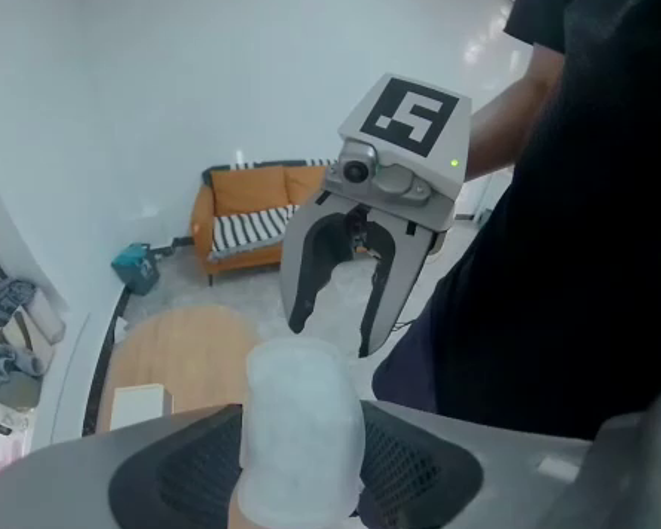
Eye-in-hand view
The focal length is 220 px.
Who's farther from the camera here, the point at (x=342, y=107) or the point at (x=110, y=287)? The point at (x=342, y=107)
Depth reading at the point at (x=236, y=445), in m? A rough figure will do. Roughly 0.08 m
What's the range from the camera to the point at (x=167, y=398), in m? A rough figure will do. Roughly 0.42 m
